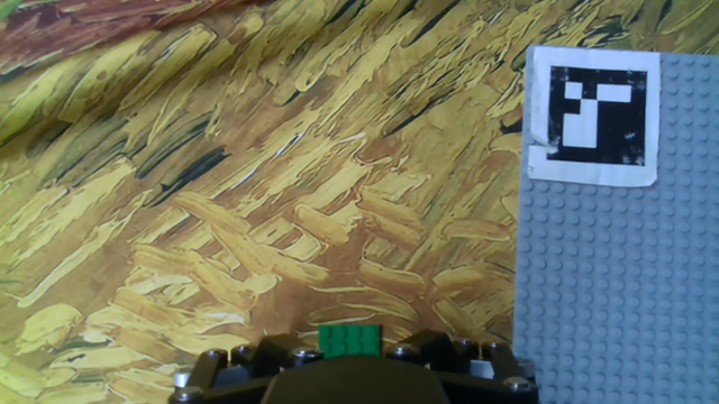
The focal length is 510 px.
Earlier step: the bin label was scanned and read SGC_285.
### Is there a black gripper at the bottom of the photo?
Yes, a black gripper is visible at the bottom edge.

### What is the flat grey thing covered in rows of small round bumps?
A toy brick baseplate

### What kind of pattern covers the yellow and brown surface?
Thick painted brushstrokes

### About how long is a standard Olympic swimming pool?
50 metres

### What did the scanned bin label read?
SGC_285

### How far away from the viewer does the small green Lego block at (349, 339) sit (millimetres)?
262 millimetres

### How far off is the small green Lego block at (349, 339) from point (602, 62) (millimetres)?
196 millimetres

